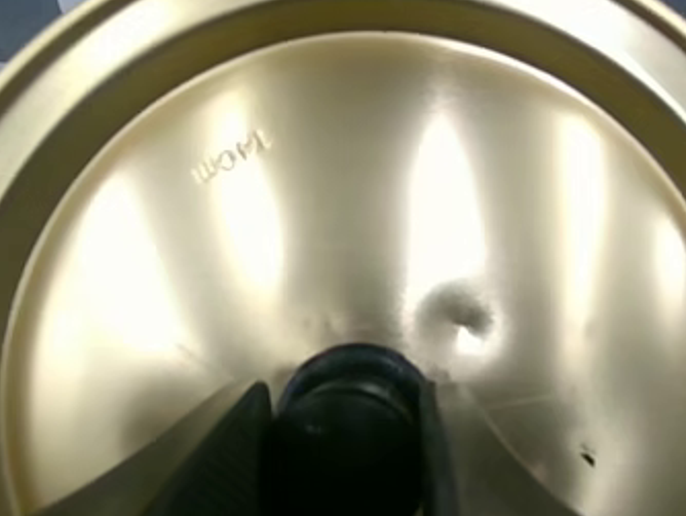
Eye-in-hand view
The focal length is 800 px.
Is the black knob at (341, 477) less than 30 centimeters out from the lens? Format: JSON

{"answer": true}

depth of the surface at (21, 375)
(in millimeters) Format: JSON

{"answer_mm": 162}

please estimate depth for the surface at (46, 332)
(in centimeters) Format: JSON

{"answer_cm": 16.1}

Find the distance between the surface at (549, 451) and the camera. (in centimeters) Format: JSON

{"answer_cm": 14.7}

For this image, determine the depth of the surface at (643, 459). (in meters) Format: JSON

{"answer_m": 0.146}

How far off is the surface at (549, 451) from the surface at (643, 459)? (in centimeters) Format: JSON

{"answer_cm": 1.8}

